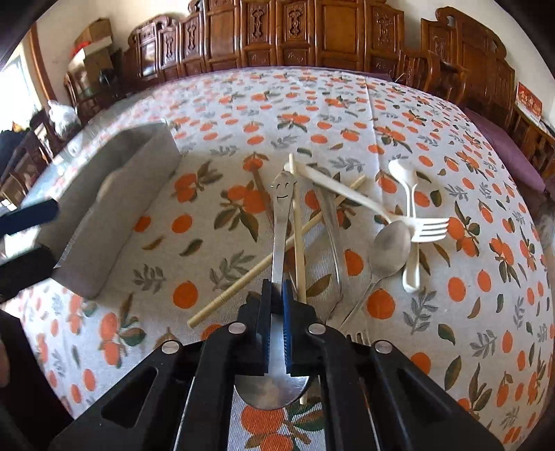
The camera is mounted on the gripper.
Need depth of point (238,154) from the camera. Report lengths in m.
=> Roughly 0.228 m from the viewpoint.
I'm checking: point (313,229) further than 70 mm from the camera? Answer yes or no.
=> yes
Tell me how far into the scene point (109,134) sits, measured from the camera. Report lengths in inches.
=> About 14.8 in from the camera.
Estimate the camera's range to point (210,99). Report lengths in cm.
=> That's 36.5 cm.
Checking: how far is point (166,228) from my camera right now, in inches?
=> The depth is 6.9 in.
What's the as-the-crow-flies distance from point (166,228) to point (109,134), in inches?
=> Looks like 18.0 in.
